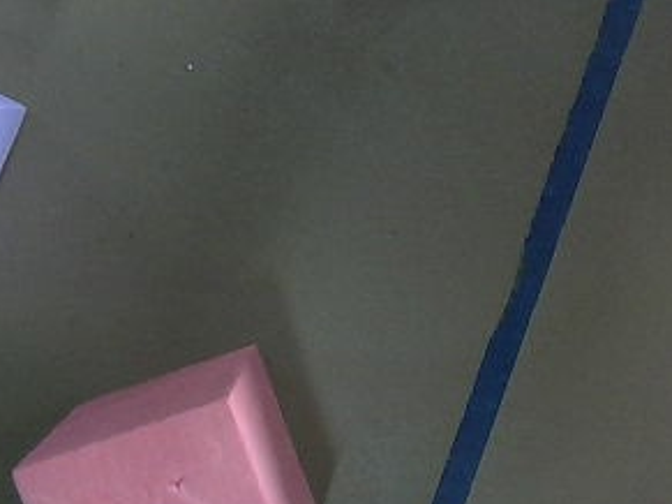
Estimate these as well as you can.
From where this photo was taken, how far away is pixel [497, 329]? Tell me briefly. Maybe 13.0 inches.
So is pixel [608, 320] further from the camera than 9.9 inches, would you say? yes
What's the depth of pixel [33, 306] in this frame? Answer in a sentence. It's about 13.2 inches away.
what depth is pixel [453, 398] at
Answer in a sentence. I'd say 13.1 inches.
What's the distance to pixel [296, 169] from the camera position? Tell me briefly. Approximately 12.9 inches.
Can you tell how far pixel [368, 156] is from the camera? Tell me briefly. Approximately 12.8 inches.
